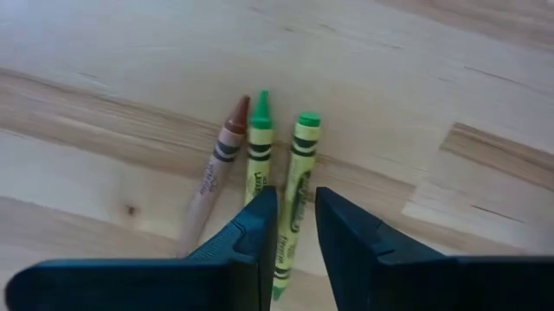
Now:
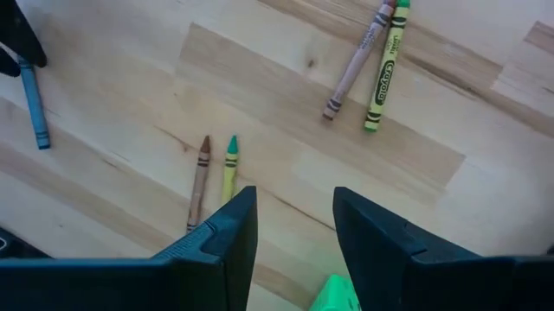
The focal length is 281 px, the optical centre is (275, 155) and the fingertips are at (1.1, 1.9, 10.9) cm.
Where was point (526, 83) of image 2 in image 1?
[448, 202]
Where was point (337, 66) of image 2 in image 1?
[172, 212]
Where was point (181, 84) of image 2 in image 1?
out of view
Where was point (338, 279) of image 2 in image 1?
out of view
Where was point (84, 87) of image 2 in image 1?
out of view
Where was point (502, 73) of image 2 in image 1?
[415, 194]
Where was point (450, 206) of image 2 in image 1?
out of view
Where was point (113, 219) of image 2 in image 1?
out of view
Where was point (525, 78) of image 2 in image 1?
[445, 196]
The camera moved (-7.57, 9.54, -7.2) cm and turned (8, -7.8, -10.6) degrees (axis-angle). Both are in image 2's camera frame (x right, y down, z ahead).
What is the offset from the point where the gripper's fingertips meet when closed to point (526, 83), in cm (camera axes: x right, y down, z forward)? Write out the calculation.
Match in image 1: (448, 202)
Lens distortion: small
Corrected for the turn = (448, 202) rotated by (-8, 7.8, 10.6) degrees = (498, 291)
Disparity in y = 291 - 83 = 208 px
Pixels from centre = 291 - 155 = 136 px
Depth = (focal length · move down - pixels from centre · move ahead) / disparity = (281 · 9.54 - 136 · (-7.2)) / 208 = (2680.74 - (-979.2)) / 208 = 3659.94 / 208 = 17.6 cm
Right of the camera ≈ 16.0 cm
Down from the camera ≈ -4.6 cm
Offset = (right, down, depth) - fingertips = (16.0, -4.6, 17.6) - (1.1, 1.9, 10.9) = (14.9, -6.5, 6.7) cm
Would closing now pinch that exact spot? no
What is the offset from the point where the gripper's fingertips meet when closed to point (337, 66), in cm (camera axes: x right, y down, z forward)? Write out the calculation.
Match in image 1: (172, 212)
Lens distortion: small
Corrected for the turn = (172, 212) rotated by (-8, 7.8, 10.6) degrees = (199, 234)
Disparity in y = 234 - 66 = 168 px
Pixels from centre = 234 - 155 = 79 px
Depth = (focal length · move down - pixels from centre · move ahead) / disparity = (281 · 9.54 - 79 · (-7.2)) / 168 = (2680.74 - (-568.8)) / 168 = 3249.54 / 168 = 19.3 cm
Right of the camera = (x - centre x) · depth / focal length = (337 - 275) · 19.3 / 281 = 4.3 cm
Down from the camera = (y - centre y) · depth / focal length = (66 - 155) · 19.3 / 281 = -6.1 cm
Offset = (right, down, depth) - fingertips = (4.3, -6.1, 19.3) - (1.1, 1.9, 10.9) = (3.2, -8.0, 8.4) cm
Would closing now pinch that exact spot? no
